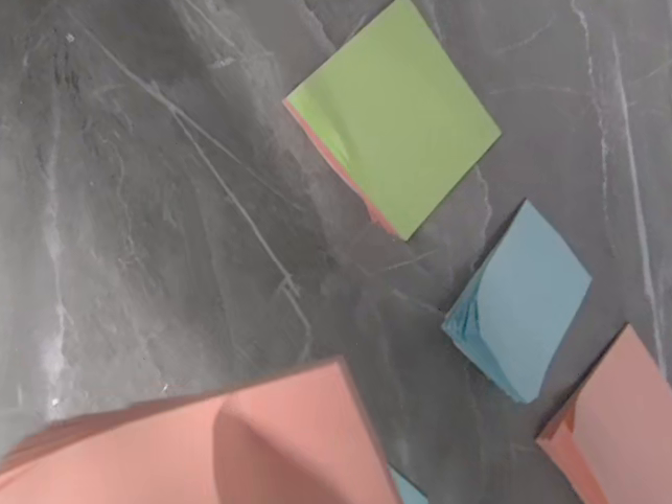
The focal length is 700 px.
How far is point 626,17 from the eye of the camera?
1.275 ft

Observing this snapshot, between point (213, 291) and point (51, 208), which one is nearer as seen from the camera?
point (51, 208)

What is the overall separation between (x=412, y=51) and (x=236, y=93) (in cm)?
8.4

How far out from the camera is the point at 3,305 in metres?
0.241

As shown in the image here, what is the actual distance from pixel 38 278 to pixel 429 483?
0.610ft

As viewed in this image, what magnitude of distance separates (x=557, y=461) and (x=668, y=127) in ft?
0.559

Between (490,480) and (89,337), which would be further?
(490,480)

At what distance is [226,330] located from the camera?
0.916 ft

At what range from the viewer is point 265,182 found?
29.2cm

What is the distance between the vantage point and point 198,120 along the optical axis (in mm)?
280

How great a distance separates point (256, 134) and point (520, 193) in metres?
0.132

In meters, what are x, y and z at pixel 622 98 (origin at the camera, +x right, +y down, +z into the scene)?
(0.138, -0.071, 0.384)

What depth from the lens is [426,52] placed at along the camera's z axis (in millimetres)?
329

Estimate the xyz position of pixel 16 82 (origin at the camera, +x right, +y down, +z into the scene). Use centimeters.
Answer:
(-12.0, -6.0, 24.8)

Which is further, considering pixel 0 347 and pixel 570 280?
pixel 570 280

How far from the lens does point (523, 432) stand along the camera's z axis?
0.342 meters

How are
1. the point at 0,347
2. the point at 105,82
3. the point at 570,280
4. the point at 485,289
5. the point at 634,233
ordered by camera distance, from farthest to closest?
the point at 634,233 → the point at 570,280 → the point at 485,289 → the point at 105,82 → the point at 0,347

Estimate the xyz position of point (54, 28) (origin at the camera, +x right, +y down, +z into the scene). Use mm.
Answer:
(-107, -80, 256)

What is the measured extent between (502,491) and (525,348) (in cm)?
6.2

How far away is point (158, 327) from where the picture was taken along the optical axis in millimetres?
267

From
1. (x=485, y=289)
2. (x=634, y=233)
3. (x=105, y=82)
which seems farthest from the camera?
(x=634, y=233)

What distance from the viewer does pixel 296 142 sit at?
11.80 inches
